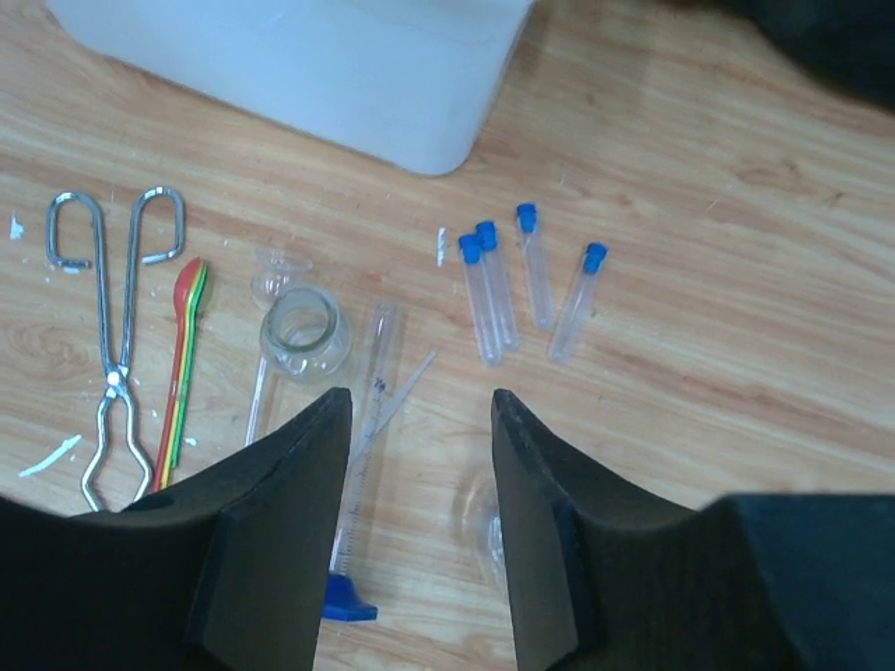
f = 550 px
[INFO] the graduated cylinder located at (381,357) left-right relation to gripper: Left
[INFO] end effector approach offset of the graduated cylinder located at (381,357): 11.8 centimeters
[INFO] the blue-capped tubes located at (534,274) sideways correction: 6.5 centimeters to the right
[INFO] depth to the blue-capped tubes located at (534,274): 35.0 centimeters
